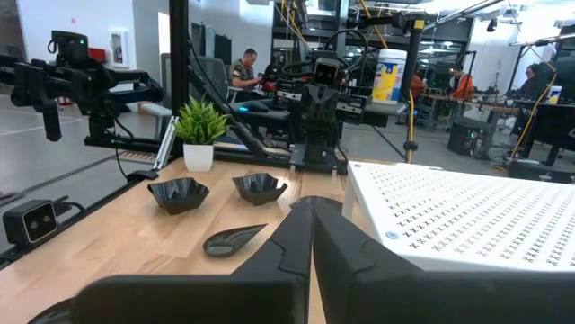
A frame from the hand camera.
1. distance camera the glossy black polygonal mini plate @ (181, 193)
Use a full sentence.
Seen from the camera, the glossy black polygonal mini plate @ (181, 193) lies at a depth of 50 centimetres.
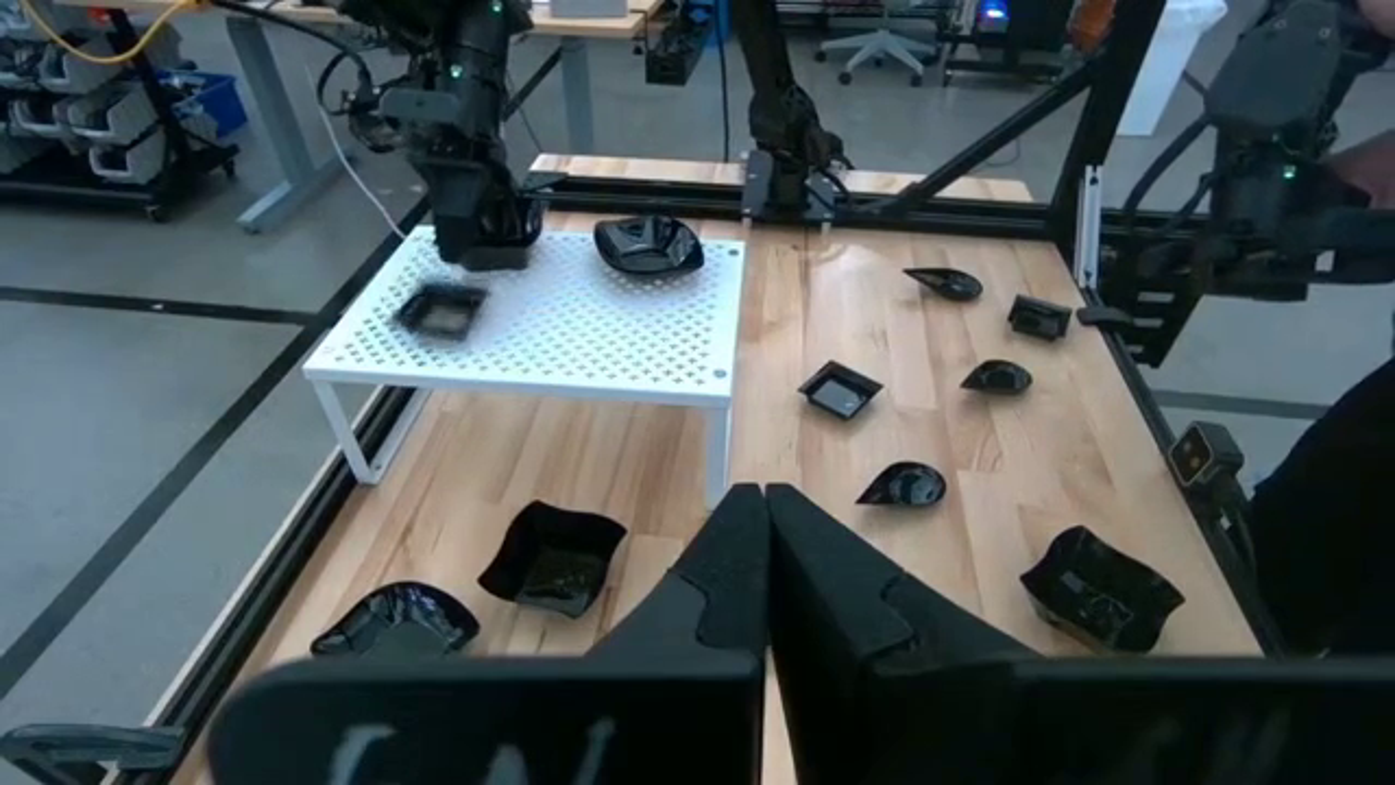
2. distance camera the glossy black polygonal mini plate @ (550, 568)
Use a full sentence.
Seen from the camera, the glossy black polygonal mini plate @ (550, 568) lies at a depth of 53 centimetres.
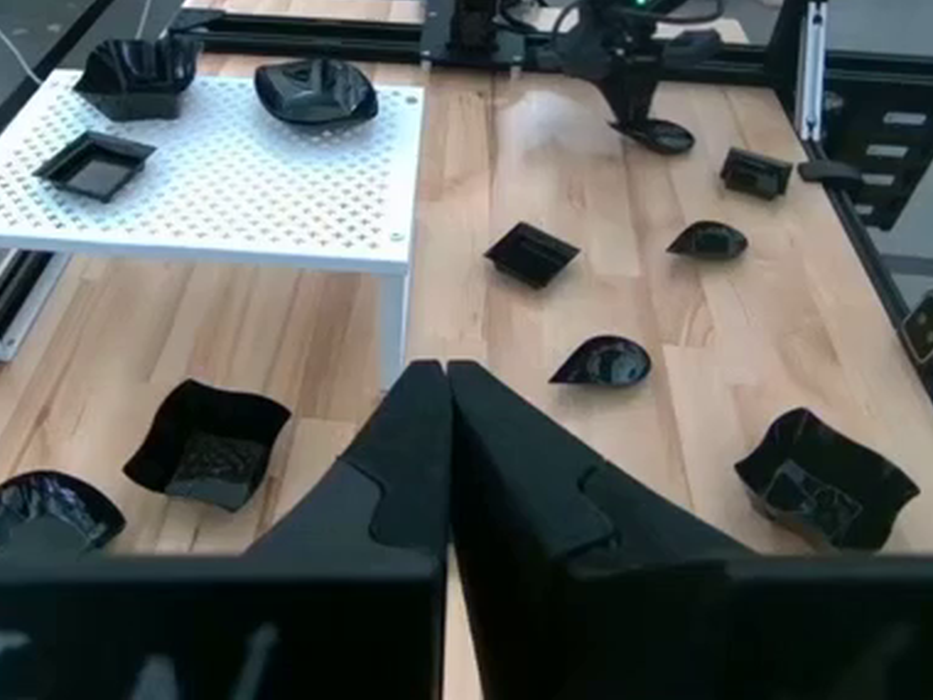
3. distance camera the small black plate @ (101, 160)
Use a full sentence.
Seen from the camera, the small black plate @ (101, 160) lies at a depth of 55 centimetres.
